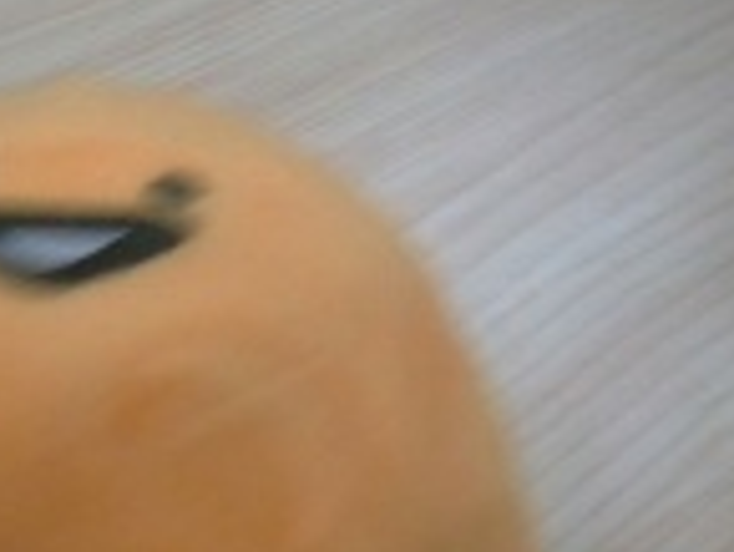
Input: Who's farther from the camera here, the spot at pixel (x=650, y=357) or the spot at pixel (x=311, y=53)? Answer in JSON.
Output: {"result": "spot at pixel (x=311, y=53)"}
Input: So how far is the spot at pixel (x=579, y=544) from the spot at pixel (x=650, y=357)? I need it in m. Roughly is fine. Answer in JSON.
Output: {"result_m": 0.04}
Input: how far past the spot at pixel (x=579, y=544) is the spot at pixel (x=569, y=68), depth-wise
I need it in m. Roughly is fine. Answer in JSON.
Output: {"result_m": 0.06}
Input: how far away is the spot at pixel (x=447, y=220) from the camera in this shot
I need it in m. Roughly is fine. Answer in JSON.
Output: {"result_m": 0.24}
